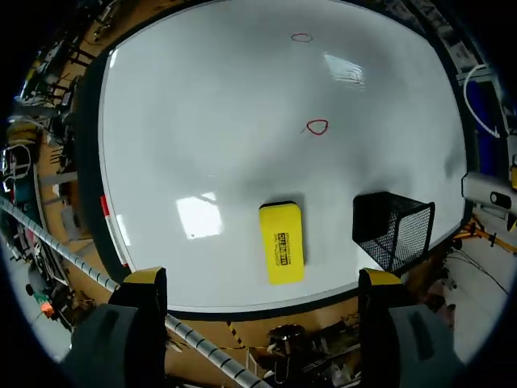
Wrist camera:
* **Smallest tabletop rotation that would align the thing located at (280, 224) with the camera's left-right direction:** 82°
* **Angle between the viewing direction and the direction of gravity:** 10°
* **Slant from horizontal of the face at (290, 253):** 0°
